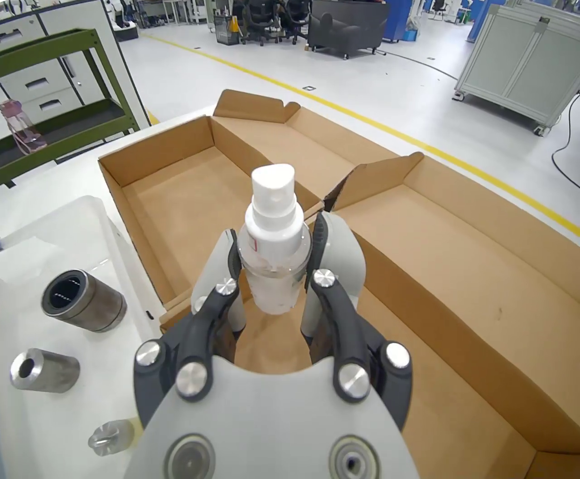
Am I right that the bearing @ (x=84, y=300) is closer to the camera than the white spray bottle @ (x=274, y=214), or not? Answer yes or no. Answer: No.
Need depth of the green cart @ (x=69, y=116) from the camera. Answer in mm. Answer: 974 millimetres.
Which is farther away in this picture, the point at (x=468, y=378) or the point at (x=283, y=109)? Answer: The point at (x=283, y=109).
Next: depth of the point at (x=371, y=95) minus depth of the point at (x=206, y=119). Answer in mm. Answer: 1633 millimetres.
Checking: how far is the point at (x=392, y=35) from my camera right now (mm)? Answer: 3339 millimetres.
